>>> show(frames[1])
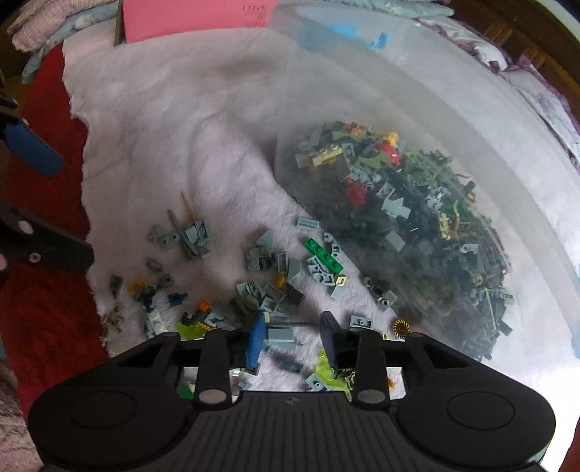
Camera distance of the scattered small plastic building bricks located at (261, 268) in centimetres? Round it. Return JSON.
{"estimate_cm": 18}
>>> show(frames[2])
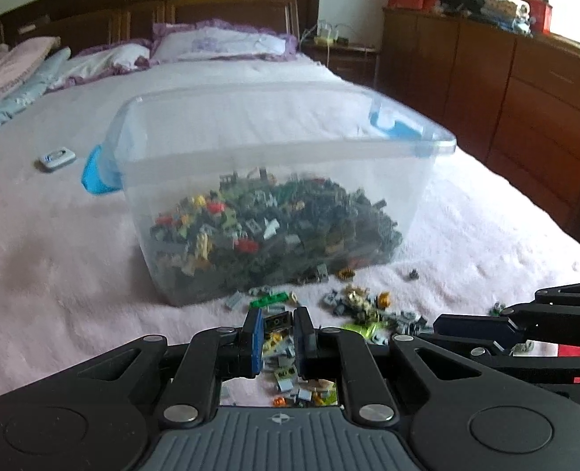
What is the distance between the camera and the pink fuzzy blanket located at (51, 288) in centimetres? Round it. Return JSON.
{"estimate_cm": 26}
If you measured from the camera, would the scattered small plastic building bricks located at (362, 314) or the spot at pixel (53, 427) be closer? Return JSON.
{"estimate": "spot at pixel (53, 427)"}
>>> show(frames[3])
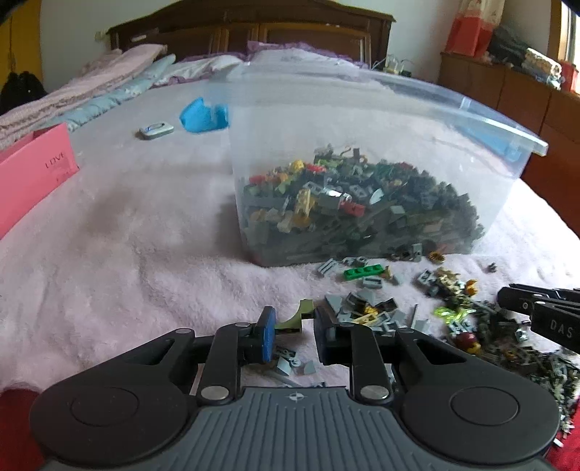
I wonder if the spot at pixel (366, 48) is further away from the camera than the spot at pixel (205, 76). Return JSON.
{"estimate": true}
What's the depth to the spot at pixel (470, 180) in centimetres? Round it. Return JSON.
{"estimate_cm": 18}
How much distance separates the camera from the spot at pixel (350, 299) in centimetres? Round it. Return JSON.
{"estimate_cm": 19}
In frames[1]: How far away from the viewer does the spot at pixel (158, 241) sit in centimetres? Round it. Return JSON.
{"estimate_cm": 17}
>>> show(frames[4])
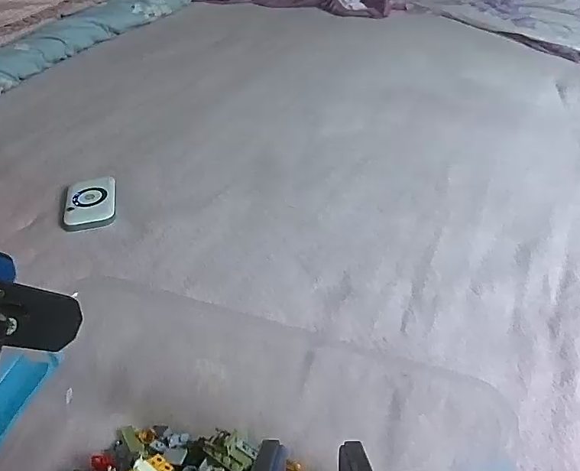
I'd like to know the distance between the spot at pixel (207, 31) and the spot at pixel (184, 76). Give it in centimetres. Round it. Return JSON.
{"estimate_cm": 30}
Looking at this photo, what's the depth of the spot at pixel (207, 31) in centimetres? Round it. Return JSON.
{"estimate_cm": 127}
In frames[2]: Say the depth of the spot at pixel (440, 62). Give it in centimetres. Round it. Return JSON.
{"estimate_cm": 147}
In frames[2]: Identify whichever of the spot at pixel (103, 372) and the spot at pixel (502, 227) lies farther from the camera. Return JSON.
{"estimate": "spot at pixel (502, 227)"}
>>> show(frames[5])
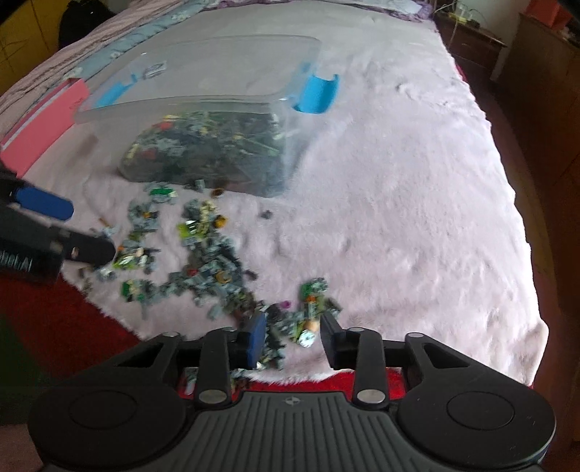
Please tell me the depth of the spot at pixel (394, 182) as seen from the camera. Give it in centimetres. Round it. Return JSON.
{"estimate_cm": 31}
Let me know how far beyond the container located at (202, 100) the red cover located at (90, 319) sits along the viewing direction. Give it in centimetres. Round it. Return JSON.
{"estimate_cm": 5}
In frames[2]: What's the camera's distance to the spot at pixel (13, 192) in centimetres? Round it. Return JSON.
{"estimate_cm": 40}
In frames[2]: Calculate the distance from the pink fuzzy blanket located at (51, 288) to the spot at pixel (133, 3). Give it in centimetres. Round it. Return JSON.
{"estimate_cm": 190}
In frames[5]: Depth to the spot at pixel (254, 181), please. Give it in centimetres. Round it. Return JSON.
{"estimate_cm": 29}
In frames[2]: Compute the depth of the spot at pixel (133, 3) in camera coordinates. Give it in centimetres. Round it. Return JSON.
{"estimate_cm": 140}
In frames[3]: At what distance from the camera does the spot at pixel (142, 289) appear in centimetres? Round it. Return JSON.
{"estimate_cm": 18}
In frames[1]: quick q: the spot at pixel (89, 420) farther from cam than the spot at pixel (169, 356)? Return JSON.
{"estimate": false}
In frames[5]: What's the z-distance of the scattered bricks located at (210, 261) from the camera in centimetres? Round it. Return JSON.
{"estimate_cm": 26}
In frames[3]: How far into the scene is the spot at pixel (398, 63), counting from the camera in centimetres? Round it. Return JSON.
{"estimate_cm": 146}
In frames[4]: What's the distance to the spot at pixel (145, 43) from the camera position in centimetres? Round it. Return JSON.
{"estimate_cm": 122}
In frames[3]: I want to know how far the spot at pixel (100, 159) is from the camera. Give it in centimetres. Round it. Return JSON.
{"estimate_cm": 37}
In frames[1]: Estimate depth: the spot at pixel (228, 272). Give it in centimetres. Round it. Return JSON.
{"estimate_cm": 18}
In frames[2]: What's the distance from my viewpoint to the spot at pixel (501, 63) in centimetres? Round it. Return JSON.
{"estimate_cm": 109}
